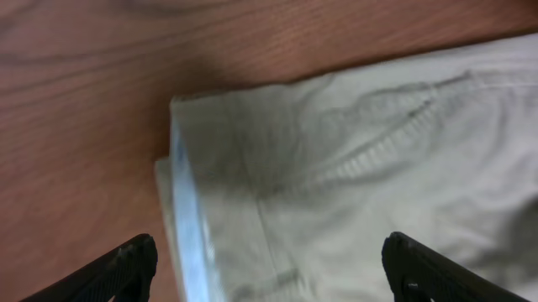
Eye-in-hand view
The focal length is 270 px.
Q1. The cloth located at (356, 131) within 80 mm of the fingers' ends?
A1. no

